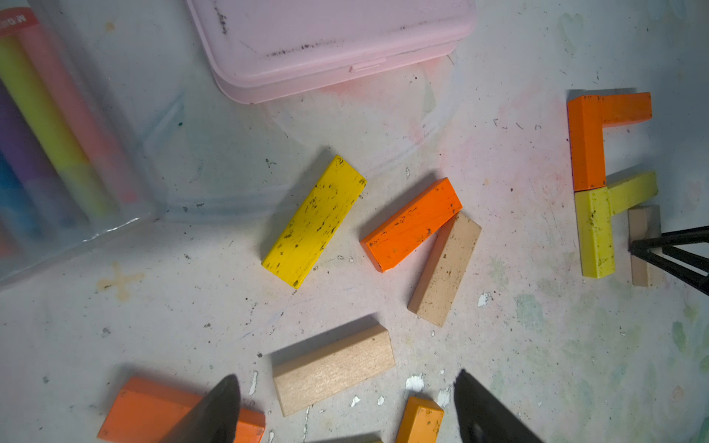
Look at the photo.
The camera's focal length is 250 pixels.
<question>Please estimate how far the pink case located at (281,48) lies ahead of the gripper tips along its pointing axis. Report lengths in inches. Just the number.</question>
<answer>4.6</answer>
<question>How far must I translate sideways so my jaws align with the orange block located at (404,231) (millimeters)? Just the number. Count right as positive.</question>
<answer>45</answer>
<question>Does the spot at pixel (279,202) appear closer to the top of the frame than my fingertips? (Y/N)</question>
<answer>Y</answer>
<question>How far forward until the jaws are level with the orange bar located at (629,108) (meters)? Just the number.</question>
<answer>0.233</answer>
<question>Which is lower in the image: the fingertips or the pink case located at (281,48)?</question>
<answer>the fingertips</answer>
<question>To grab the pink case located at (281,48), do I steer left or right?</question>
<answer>left</answer>
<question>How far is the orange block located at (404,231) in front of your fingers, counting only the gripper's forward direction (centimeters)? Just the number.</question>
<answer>11.3</answer>
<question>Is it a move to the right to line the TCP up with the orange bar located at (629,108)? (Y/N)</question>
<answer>Y</answer>
